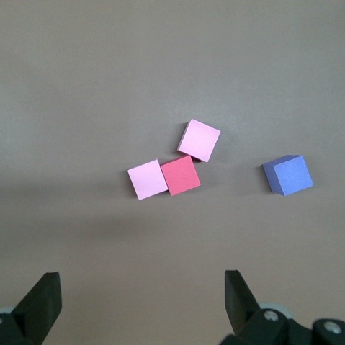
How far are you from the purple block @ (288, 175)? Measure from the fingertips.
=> 43.3 centimeters
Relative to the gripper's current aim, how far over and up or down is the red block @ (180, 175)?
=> Right by 4.8 centimeters, up by 1.5 centimeters
